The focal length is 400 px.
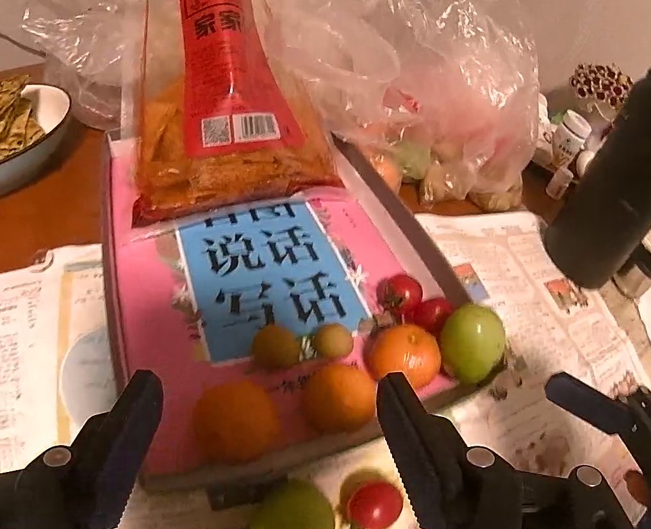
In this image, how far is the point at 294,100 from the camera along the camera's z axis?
0.33 meters

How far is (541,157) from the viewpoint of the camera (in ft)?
1.74

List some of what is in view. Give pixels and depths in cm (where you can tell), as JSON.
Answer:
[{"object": "red snack bag", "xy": [218, 106], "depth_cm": 26.9}, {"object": "red tomato", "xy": [375, 504], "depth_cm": 17.2}, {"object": "black flask", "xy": [628, 170]}, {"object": "tray", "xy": [410, 221], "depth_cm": 31.6}, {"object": "green apple", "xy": [472, 343], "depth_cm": 21.1}]

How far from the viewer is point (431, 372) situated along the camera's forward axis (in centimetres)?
21.7

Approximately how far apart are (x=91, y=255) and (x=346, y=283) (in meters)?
0.19

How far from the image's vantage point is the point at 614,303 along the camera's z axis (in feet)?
1.28

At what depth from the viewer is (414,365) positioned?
0.705 feet

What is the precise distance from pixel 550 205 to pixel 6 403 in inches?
24.76

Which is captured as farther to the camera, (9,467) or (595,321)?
(595,321)

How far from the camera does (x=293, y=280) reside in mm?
275

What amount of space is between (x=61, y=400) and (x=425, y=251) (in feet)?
0.90

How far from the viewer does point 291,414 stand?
0.21 m

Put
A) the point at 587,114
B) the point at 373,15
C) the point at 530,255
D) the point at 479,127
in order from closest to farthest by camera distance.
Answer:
the point at 373,15, the point at 479,127, the point at 530,255, the point at 587,114

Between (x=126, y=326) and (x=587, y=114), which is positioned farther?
(x=587, y=114)

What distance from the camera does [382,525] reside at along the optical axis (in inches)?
6.65

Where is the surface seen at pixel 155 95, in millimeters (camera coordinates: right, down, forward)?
(-132, -137, 274)

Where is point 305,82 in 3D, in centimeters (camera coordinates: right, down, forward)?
(-1.3, -15.9, 32.0)

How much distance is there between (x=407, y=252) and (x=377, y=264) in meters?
0.03
